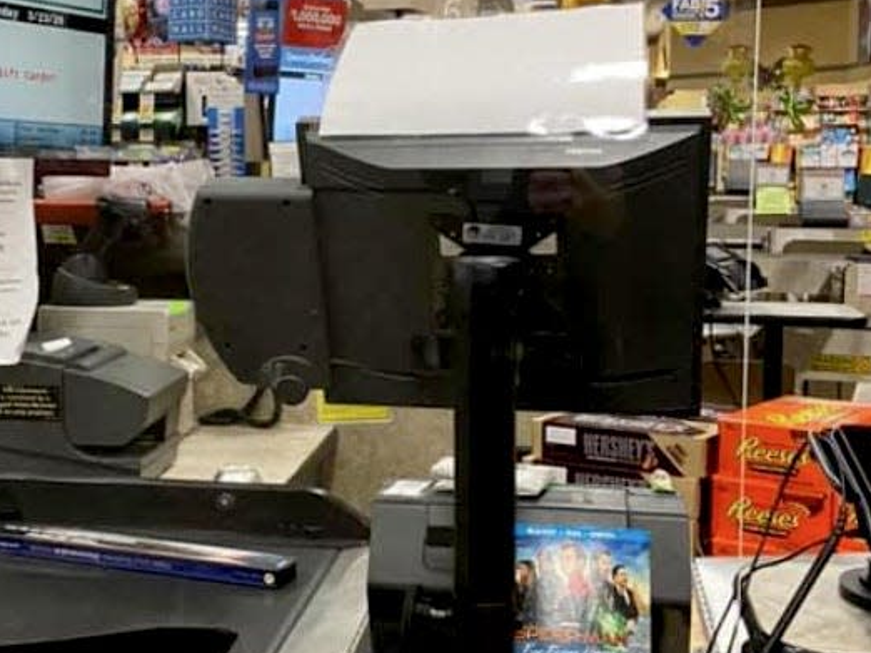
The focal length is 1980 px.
camera depth of the orange candy display box at (785, 441) (metres): 2.38
camera depth of the computer monitor at (468, 309) (metres): 1.54
camera depth of point (486, 122) (metres): 1.55
